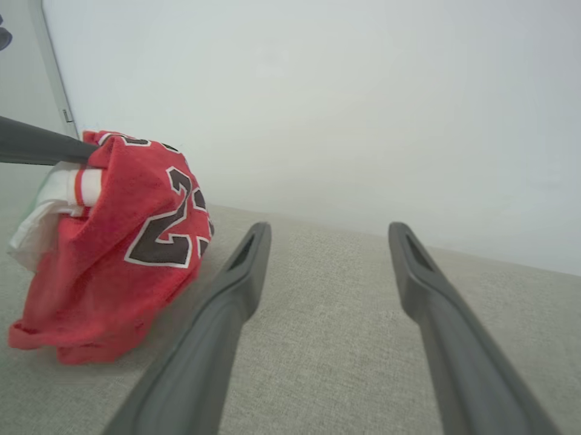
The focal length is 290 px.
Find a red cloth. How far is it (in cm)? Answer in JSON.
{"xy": [113, 273], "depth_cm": 18.1}
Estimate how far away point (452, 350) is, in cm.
6.3
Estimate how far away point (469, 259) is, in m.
0.401
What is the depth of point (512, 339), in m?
0.263
